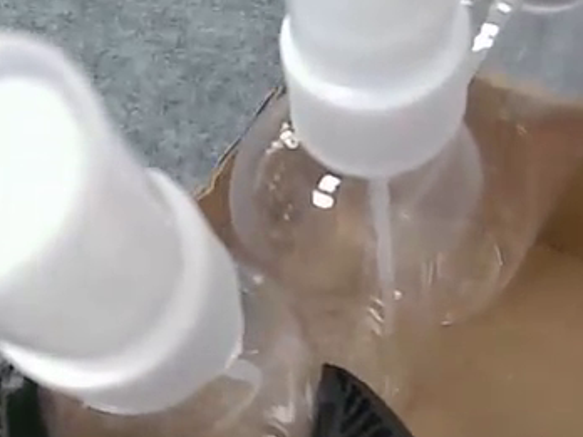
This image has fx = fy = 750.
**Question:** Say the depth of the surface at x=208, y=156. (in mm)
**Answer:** 242mm

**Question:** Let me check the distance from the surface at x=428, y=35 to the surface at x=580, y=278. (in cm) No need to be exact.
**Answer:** 15cm

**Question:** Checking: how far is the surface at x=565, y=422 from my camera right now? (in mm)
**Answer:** 195mm

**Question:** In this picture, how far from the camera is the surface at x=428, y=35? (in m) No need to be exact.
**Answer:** 0.09m

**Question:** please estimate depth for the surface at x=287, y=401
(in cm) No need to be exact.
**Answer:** 11cm

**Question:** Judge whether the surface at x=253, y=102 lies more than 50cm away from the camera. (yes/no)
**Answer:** no

